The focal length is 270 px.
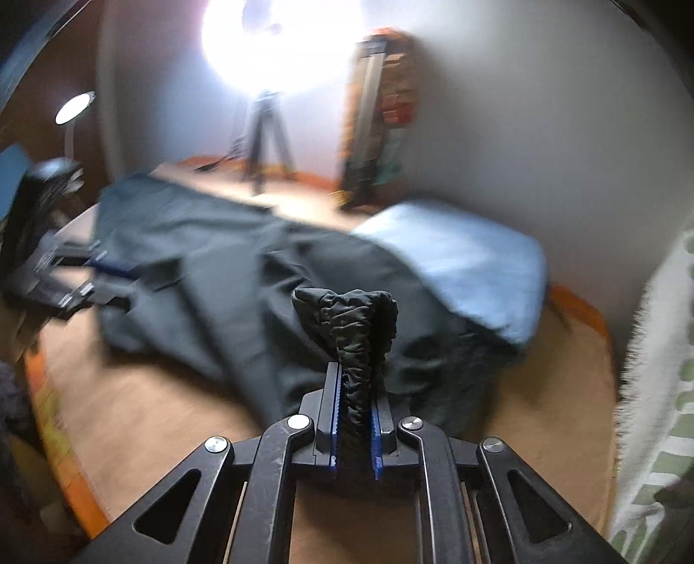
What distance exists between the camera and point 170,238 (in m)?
0.312

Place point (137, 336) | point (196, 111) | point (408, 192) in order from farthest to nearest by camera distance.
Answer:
1. point (196, 111)
2. point (408, 192)
3. point (137, 336)

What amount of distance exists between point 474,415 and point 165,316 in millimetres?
300

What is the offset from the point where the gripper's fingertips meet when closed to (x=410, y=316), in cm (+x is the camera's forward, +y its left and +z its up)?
(8.7, -5.0, 2.4)

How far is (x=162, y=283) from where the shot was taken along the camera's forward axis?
25.4 cm

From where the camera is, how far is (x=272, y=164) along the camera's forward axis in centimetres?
51.3

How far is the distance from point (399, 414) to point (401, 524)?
5.20 inches

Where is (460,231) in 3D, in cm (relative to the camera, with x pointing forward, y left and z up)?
(34.8, -16.0, 9.9)

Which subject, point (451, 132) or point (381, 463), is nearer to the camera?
point (381, 463)

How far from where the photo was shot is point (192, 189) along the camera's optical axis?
0.432 m

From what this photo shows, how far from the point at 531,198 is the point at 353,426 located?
16.86 inches

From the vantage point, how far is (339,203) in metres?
0.416

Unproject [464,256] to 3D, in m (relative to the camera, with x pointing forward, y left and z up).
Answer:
(0.302, -0.142, 0.054)

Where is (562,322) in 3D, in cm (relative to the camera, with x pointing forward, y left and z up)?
(30.5, -32.0, -3.3)

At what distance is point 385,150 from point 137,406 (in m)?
0.458

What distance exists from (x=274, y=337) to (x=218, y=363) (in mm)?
52

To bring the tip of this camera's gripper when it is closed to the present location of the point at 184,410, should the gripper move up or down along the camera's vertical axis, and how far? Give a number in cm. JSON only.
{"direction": "down", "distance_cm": 5.2}

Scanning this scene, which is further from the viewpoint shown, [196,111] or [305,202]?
[196,111]

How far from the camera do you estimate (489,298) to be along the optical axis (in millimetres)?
241

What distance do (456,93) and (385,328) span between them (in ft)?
1.315

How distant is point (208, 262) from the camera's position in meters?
0.277

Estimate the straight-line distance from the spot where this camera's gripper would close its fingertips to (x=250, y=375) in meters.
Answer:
0.099

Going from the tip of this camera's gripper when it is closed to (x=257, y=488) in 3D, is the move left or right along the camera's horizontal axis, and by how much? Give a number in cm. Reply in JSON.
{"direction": "left", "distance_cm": 2.2}

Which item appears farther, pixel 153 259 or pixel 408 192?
pixel 408 192

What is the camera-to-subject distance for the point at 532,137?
0.886ft

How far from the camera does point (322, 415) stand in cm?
8.0

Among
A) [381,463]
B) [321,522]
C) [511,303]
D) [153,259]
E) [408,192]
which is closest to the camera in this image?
[381,463]
